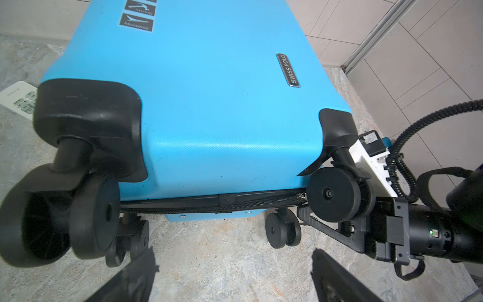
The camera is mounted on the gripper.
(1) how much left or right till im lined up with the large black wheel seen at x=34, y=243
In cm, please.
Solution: Left 12cm
